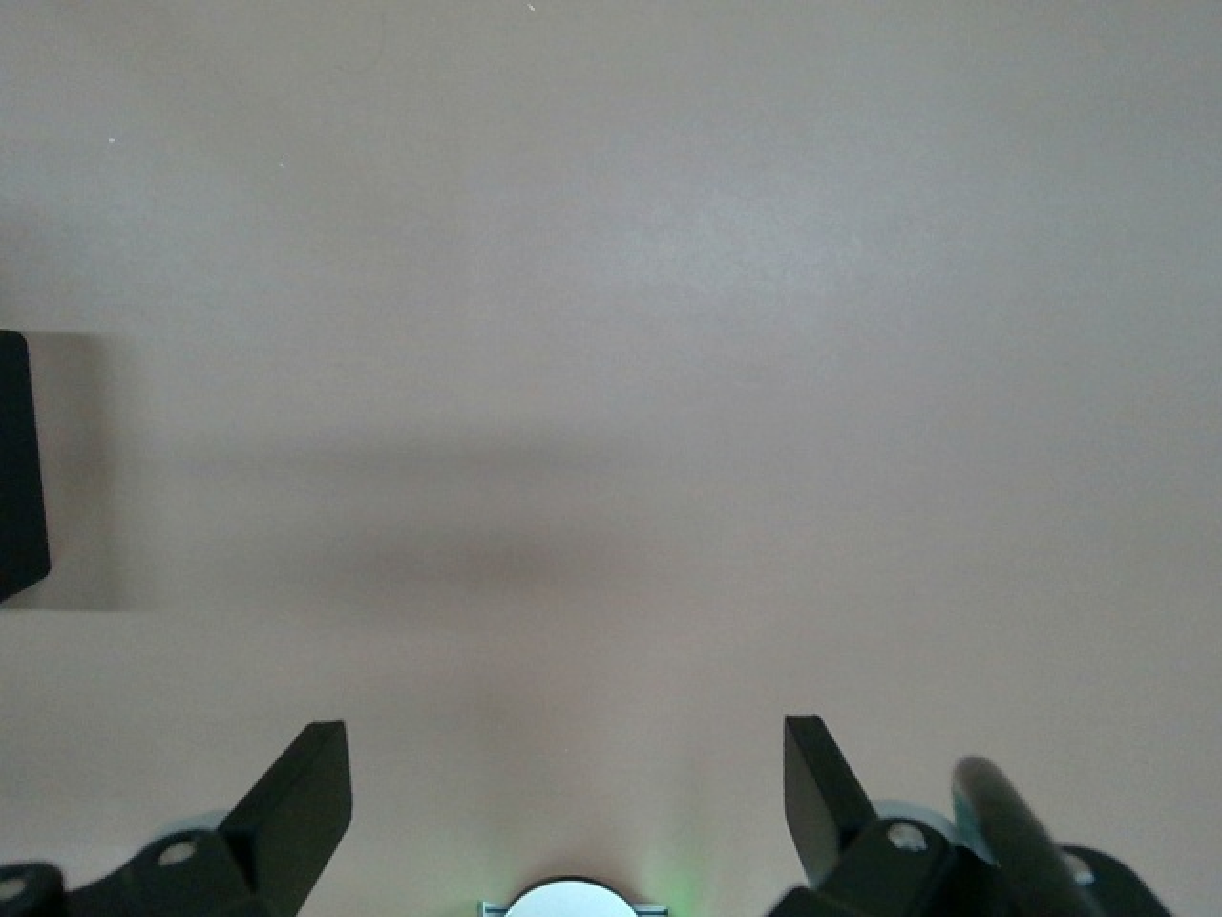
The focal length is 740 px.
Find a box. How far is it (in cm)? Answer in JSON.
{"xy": [16, 459], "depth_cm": 62.0}
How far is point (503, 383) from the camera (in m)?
0.642
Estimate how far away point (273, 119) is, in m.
0.606
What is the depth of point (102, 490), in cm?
66.1
